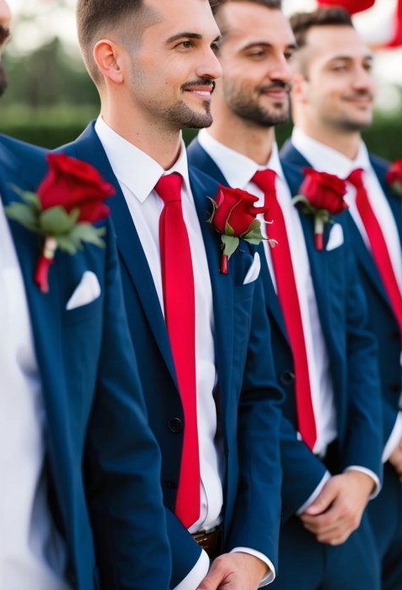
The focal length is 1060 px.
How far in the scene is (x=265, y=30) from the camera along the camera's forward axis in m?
3.21

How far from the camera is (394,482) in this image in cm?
345

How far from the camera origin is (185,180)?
2.57m

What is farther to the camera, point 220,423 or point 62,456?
point 220,423

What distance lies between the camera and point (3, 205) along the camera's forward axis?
6.01 feet

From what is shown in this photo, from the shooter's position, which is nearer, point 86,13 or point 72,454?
point 72,454

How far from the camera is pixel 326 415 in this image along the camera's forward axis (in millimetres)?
3113

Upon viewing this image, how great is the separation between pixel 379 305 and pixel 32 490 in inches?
73.2

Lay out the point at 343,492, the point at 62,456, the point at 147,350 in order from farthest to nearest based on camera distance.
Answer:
the point at 343,492 > the point at 147,350 > the point at 62,456

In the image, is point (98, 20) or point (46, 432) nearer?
point (46, 432)

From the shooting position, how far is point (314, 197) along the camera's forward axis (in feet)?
10.2

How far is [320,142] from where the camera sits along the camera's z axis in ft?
12.2

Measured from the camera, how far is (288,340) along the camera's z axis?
9.59ft

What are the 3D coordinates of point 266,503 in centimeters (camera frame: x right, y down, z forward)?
(15, 48, 249)

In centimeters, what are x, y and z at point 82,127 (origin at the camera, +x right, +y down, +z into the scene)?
(-199, -282, 1777)

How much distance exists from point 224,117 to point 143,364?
1125mm

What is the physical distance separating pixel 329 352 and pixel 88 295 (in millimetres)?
1357

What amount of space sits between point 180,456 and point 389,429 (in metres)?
1.22

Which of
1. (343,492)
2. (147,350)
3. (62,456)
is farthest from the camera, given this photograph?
(343,492)

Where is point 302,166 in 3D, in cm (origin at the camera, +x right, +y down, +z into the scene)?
(34, -43, 355)

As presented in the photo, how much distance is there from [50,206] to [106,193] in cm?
14

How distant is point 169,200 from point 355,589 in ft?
4.30

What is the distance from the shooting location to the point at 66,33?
125 feet
